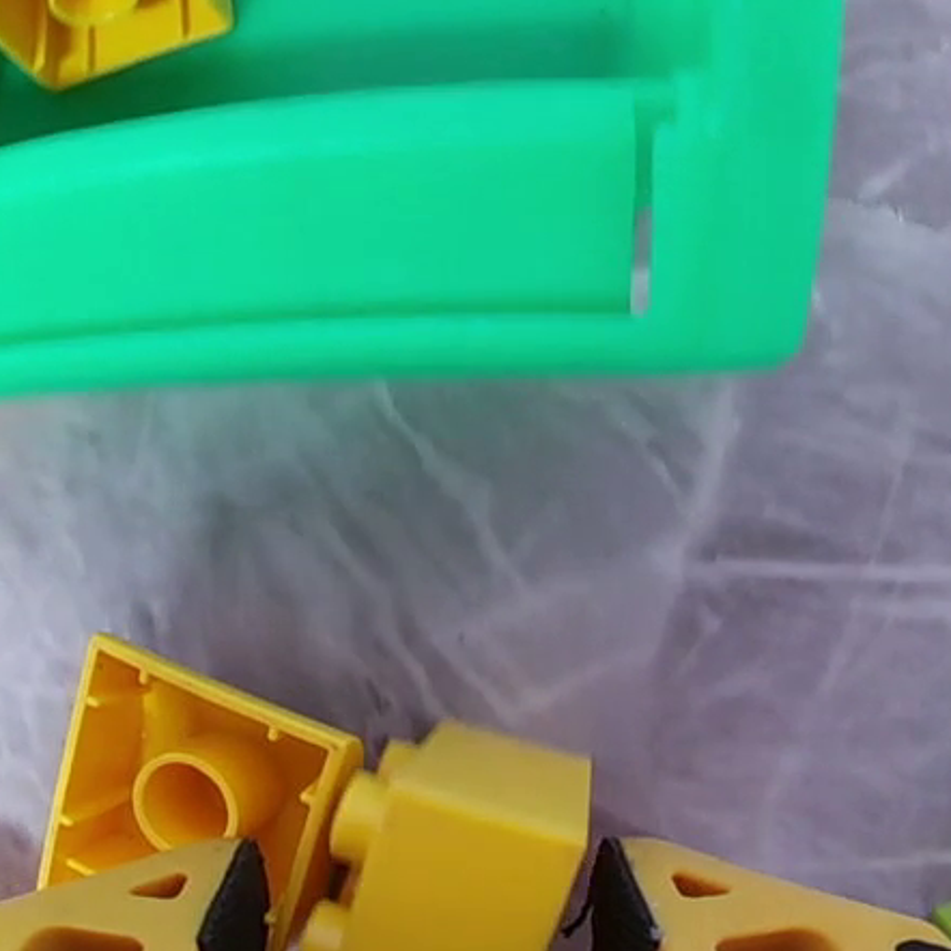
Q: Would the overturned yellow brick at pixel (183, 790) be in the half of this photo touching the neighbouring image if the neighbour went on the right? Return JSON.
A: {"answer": "no"}
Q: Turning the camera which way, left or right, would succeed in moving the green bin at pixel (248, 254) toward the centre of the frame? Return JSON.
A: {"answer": "left"}
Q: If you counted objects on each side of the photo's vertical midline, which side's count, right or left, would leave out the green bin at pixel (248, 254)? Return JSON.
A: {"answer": "right"}
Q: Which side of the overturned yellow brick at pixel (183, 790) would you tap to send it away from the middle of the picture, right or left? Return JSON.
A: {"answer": "right"}
